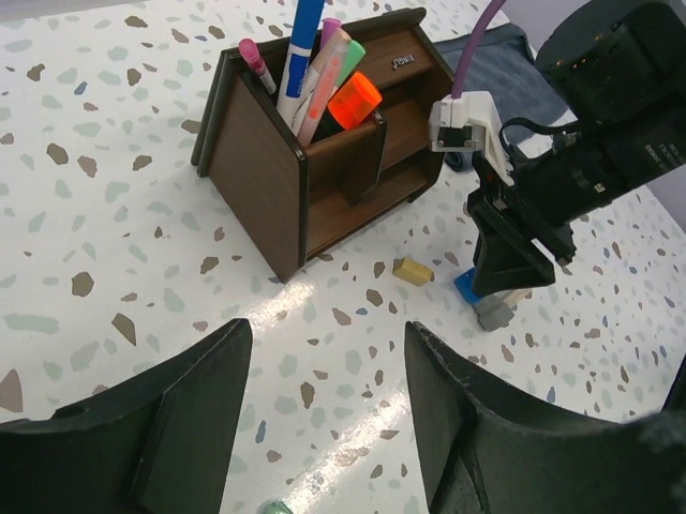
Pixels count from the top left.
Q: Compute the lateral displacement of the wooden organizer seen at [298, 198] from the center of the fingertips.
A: left 2.5 cm
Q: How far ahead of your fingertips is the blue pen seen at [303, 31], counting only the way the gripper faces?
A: 19.8 cm
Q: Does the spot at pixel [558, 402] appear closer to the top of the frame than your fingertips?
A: no
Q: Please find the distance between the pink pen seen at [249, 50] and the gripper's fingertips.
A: 17.0 cm
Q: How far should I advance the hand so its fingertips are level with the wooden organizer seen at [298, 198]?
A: 13.8 cm
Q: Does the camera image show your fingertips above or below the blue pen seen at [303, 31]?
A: below
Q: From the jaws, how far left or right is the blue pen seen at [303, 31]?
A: left 1.9 cm
